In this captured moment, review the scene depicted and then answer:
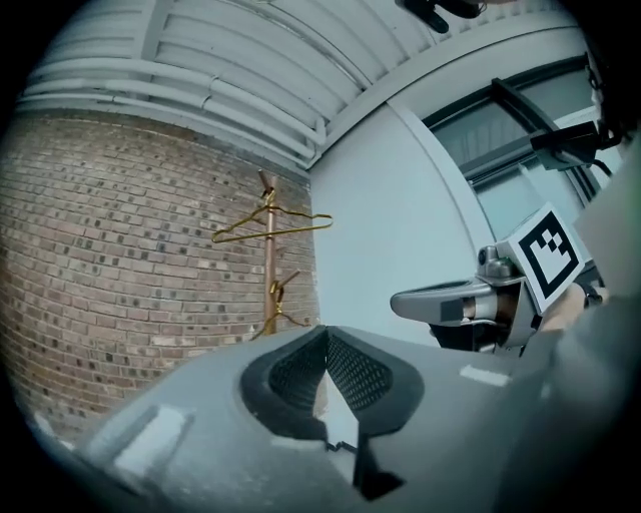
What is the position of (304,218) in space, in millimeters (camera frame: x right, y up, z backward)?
(-146, 312, -1317)

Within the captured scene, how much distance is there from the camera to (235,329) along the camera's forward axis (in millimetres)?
716

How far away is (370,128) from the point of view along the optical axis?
1.007m

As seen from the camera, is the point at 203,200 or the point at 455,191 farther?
the point at 203,200

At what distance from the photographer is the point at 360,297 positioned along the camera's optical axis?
89.4 centimetres

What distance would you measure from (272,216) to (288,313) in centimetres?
72.4

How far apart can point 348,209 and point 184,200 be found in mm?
1076

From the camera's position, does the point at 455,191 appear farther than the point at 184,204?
No

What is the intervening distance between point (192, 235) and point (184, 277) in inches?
9.10

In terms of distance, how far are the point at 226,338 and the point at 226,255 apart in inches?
18.13

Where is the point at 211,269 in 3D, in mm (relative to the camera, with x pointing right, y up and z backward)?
(-601, -84, -720)

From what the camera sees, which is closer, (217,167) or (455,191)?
(455,191)

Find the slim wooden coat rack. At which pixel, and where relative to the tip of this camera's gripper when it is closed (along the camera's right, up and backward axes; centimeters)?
[270, 286], offset (-14.3, -3.3, -27.8)

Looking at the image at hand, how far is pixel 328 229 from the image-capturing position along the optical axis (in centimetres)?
120.2

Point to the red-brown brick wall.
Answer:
(121, 250)

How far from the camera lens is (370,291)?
84.9cm

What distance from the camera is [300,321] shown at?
1.004 metres

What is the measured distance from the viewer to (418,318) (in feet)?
0.416

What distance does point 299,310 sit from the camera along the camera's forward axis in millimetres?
1026
